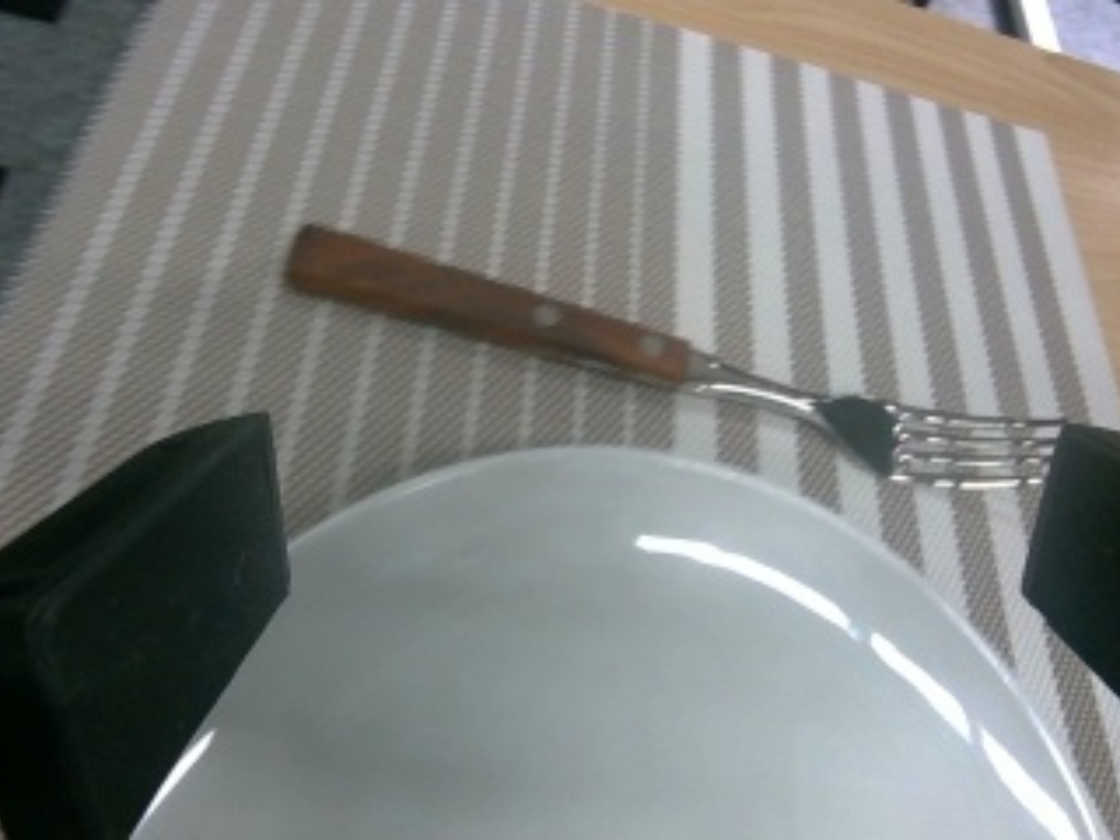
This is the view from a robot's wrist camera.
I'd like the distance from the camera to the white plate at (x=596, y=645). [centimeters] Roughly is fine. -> About 16 centimeters.
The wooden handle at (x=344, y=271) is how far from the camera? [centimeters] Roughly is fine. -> Around 18 centimeters.
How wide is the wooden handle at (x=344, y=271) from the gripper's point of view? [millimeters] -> About 14 millimeters, judging by the image.
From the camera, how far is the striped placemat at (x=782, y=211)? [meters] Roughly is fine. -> Somewhere near 0.24 meters.
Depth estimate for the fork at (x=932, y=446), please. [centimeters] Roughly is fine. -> Approximately 21 centimeters.
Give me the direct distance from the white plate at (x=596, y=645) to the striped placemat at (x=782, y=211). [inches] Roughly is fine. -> Straight line: 6 inches.
